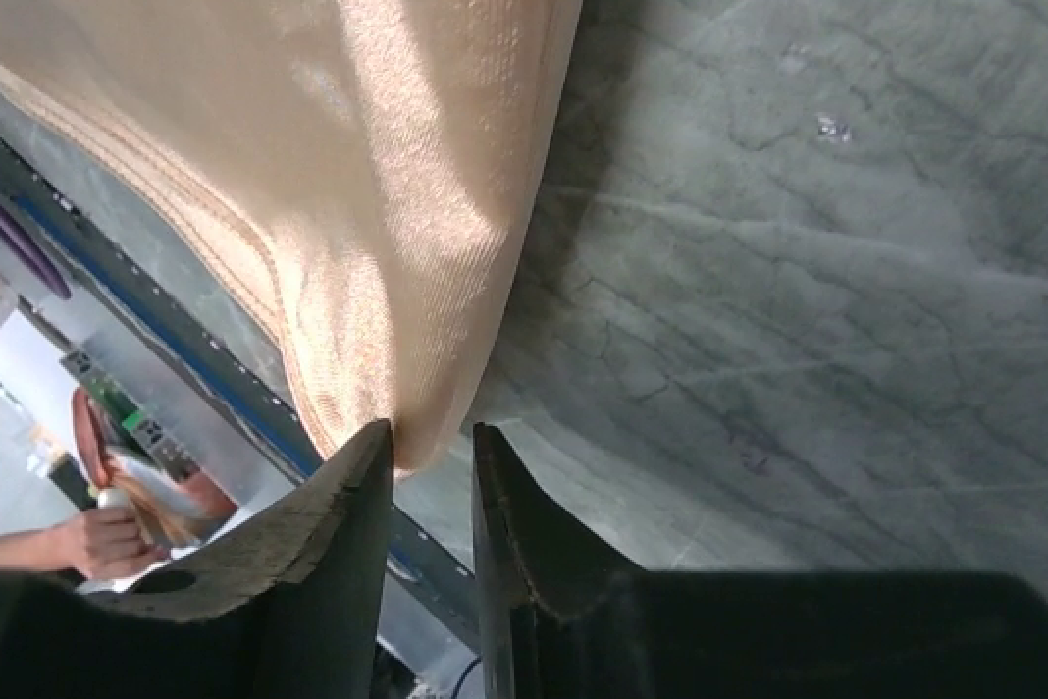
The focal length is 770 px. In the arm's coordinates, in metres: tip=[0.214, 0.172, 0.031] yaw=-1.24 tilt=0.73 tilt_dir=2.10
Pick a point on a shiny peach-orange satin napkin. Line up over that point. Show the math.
Shiny peach-orange satin napkin: pixel (316, 65)
Spot straight below the gripper: (465, 407)
Offset right in the picture ≈ -0.037 m
Offset up in the picture ≈ 0.057 m
Picture right, in the arm's axes = (cos(yaw), sin(yaw)) = (cos(-1.24), sin(-1.24)) = (0.325, -0.946)
Picture up, in the arm's axes = (-sin(yaw), cos(yaw)) = (0.946, 0.325)
Move = offset right × picture right + offset up × picture up = -0.037 × (0.325, -0.946) + 0.057 × (0.946, 0.325) = (0.042, 0.054) m
Goal = tip + move = (0.214, 0.172) + (0.042, 0.054) = (0.256, 0.226) m
Distance to move = √(0.042² + 0.054²) = 0.068 m
Already lined up (within 0.02 m)? 0.068 ≥ 0.02, so no
